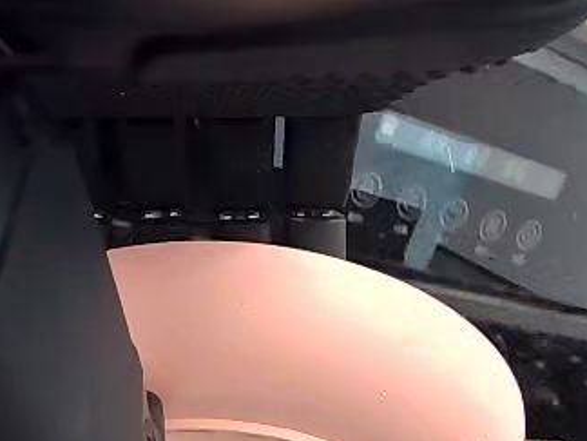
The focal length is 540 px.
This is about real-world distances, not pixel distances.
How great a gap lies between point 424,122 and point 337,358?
155 mm

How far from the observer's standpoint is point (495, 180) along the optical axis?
0.918 feet

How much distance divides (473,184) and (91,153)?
0.205 metres

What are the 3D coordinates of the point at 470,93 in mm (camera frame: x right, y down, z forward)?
(77, -57, 252)

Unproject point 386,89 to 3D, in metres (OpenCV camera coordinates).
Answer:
(0.015, -0.021, 0.090)

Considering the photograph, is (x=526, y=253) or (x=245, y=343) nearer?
(x=245, y=343)

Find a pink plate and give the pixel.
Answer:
(312, 416)

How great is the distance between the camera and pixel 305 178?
0.414ft

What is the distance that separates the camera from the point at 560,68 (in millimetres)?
263

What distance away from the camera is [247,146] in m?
0.122

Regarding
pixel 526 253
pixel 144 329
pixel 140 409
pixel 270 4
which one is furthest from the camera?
pixel 526 253

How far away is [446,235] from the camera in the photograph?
28.2 centimetres

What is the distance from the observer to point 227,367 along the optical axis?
4.68 inches

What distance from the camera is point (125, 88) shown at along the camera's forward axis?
0.230 feet

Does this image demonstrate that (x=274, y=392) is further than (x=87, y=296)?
Yes

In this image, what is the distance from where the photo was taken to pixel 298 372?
12.1 cm

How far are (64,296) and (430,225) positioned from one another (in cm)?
23.5
